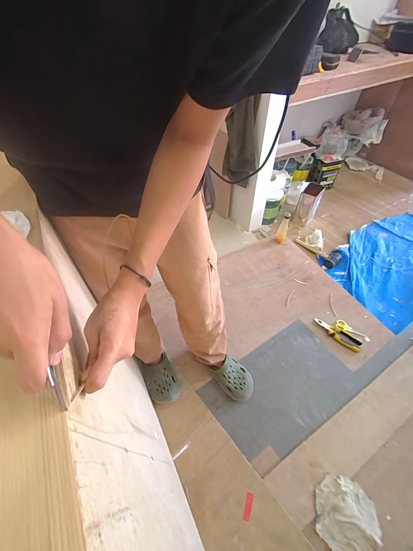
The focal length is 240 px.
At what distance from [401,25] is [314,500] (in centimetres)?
256.4

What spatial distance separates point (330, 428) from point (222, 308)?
56.9 centimetres

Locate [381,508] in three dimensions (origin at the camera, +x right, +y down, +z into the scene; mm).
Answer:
(527, 700, 746)

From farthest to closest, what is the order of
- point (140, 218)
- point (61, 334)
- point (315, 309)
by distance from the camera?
point (315, 309) → point (140, 218) → point (61, 334)

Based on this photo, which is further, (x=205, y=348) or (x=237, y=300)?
(x=237, y=300)

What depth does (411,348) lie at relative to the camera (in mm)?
1054

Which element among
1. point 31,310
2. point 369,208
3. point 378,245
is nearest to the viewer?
point 31,310

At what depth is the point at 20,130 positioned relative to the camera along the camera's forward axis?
26.7cm

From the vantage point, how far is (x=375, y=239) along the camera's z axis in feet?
5.242

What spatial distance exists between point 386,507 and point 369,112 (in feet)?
8.230

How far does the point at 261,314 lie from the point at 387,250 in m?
1.026

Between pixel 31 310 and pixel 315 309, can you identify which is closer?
pixel 31 310

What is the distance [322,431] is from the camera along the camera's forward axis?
33.27 inches

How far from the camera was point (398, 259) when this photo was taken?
1.493 meters

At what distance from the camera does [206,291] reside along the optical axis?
2.104 ft

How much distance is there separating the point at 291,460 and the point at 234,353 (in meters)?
0.384

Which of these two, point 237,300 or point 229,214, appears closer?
point 237,300

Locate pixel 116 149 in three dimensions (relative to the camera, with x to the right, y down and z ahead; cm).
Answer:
(-12.3, -17.2, 32.3)

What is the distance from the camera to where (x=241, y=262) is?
1.365m

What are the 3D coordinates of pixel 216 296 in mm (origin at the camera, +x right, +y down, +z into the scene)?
(32, 66, 756)

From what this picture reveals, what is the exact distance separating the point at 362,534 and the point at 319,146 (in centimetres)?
212.7

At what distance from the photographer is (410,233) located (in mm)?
1596

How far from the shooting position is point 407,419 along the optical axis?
2.782ft
